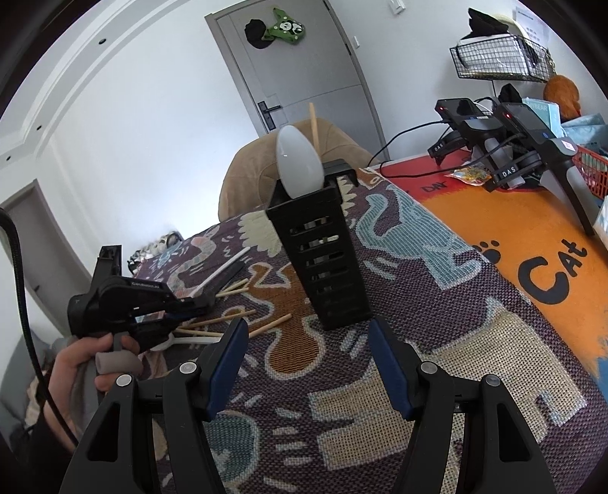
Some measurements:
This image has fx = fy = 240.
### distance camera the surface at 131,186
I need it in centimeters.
~161.9 centimeters

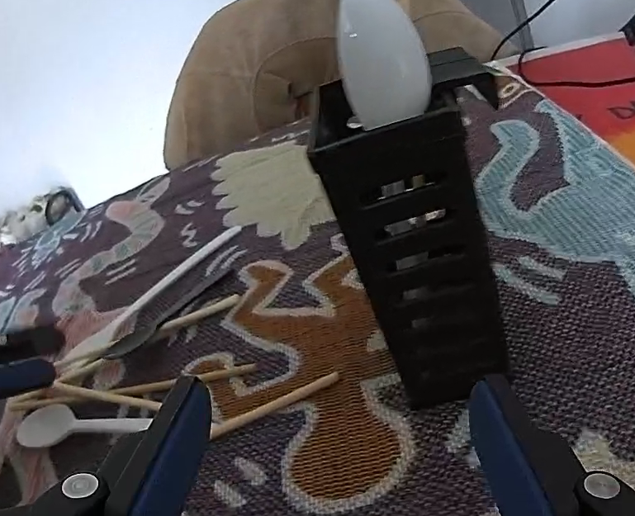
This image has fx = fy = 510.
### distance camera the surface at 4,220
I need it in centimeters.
~188.6 centimeters

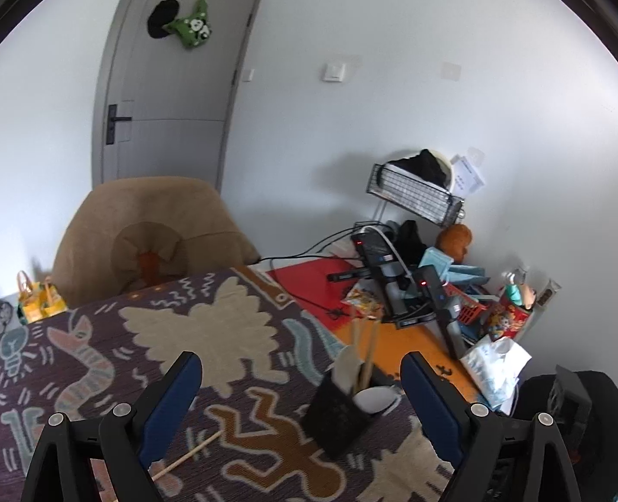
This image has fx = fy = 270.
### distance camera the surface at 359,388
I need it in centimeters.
~23.7 centimeters

